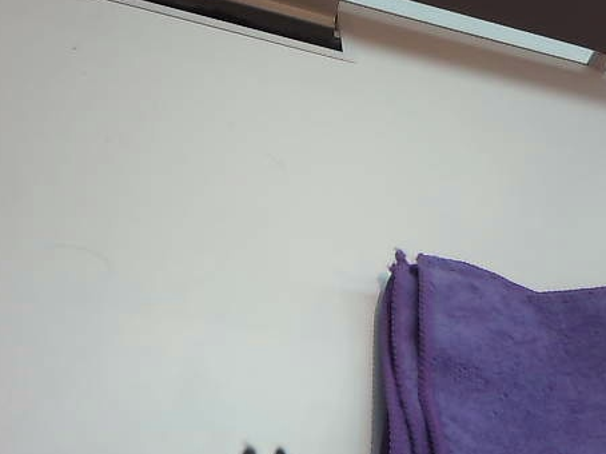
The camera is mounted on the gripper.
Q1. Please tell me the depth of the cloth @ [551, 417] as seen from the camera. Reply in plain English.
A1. The cloth @ [551, 417] appears at a camera distance of 242mm.

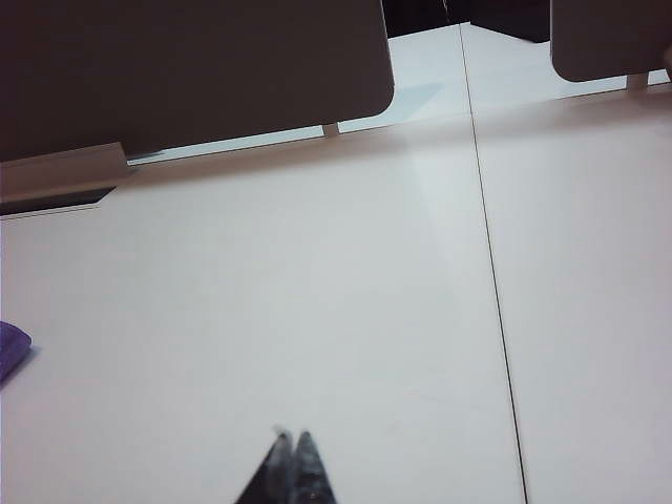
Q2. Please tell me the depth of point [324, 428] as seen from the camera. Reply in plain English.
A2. Point [324, 428] appears at a camera distance of 267mm.

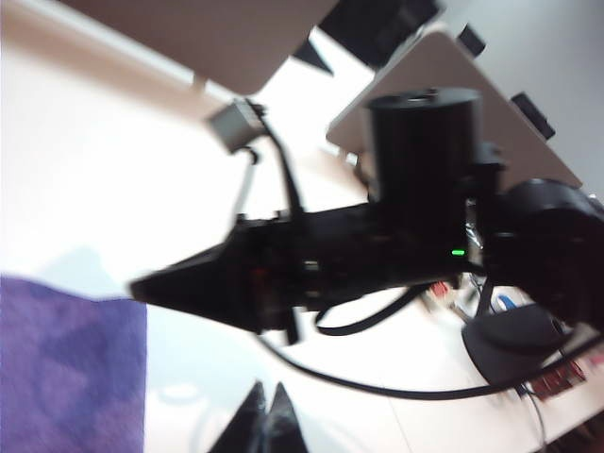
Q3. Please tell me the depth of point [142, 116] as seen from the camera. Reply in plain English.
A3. Point [142, 116] appears at a camera distance of 596mm.

